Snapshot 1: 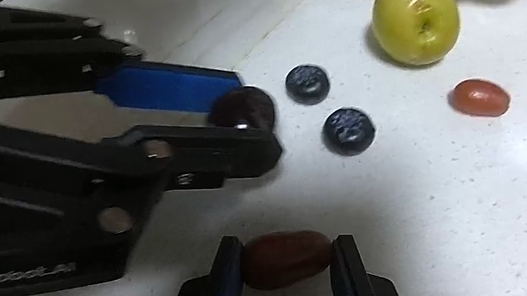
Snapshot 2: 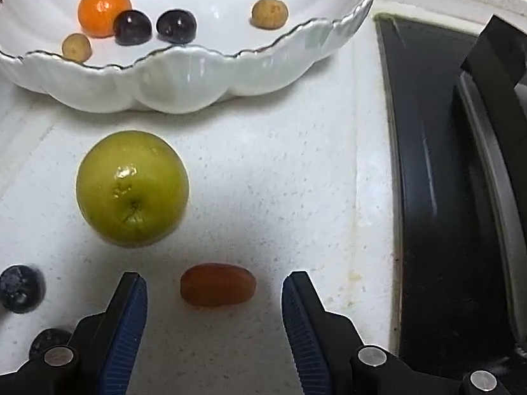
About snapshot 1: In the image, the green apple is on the right.
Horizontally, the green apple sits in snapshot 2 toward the left.
